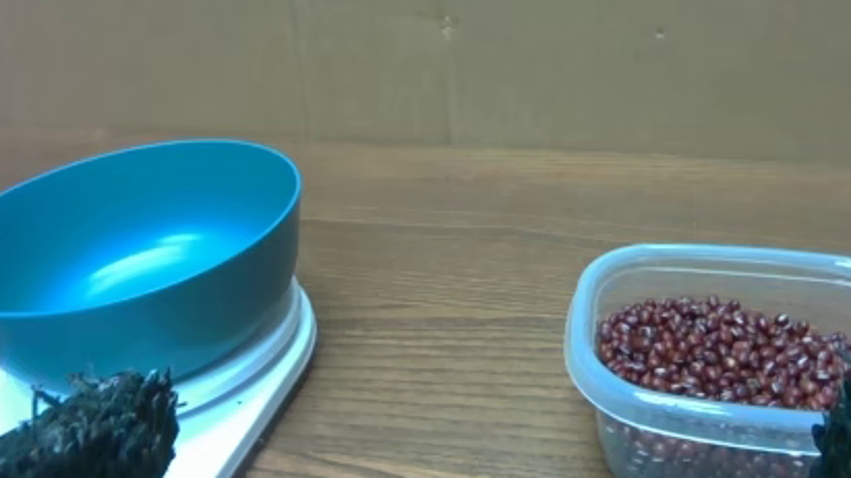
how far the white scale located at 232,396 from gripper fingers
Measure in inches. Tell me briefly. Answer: About 10.8 in straight-line.
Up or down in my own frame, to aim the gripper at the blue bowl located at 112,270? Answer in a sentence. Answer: Move down.
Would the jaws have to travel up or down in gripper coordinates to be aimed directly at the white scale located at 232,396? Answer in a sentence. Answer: Move down.
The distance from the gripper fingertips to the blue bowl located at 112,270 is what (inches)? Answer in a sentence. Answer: The gap is 14.6 in.
